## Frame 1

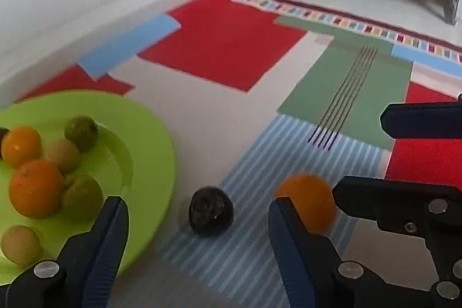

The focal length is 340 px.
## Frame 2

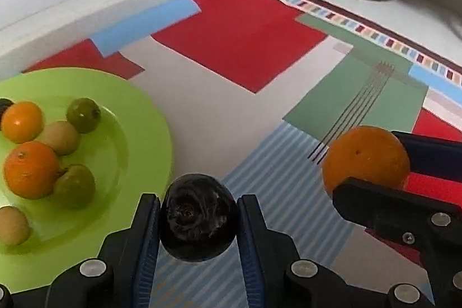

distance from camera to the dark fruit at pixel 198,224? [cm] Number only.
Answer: 10.7
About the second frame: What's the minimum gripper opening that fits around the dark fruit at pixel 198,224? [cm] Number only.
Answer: 2.6
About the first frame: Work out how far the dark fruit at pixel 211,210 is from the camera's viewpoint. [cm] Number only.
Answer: 19.4
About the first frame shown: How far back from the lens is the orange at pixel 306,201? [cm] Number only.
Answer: 18.3
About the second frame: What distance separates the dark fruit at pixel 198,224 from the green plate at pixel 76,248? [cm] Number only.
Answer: 11.8
